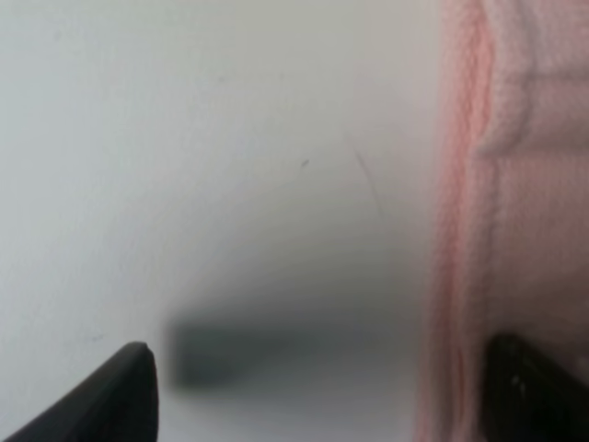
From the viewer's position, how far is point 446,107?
105mm

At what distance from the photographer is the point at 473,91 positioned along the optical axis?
0.105 metres

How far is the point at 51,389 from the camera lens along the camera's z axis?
12.6 centimetres

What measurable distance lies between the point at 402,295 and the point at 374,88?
0.140 ft

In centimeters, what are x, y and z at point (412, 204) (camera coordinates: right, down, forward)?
(2.3, -0.3, 11.1)

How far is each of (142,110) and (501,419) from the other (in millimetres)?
90

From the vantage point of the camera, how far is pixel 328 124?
0.107m

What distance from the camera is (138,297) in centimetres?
11.9

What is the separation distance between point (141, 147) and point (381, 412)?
0.077 meters

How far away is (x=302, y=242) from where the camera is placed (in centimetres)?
11.4

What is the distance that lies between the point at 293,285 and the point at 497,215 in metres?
0.043

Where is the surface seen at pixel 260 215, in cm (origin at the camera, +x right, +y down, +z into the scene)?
(-0.7, -0.1, 11.3)

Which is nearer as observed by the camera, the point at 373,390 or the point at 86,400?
the point at 86,400

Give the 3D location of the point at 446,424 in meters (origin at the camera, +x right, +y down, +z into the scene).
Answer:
(0.034, 0.045, 0.125)

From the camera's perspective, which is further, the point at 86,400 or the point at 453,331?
the point at 453,331

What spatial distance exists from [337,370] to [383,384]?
11 mm

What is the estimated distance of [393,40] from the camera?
10.2 centimetres

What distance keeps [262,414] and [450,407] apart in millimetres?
41

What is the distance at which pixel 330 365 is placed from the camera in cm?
12.3

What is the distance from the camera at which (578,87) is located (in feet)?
0.335
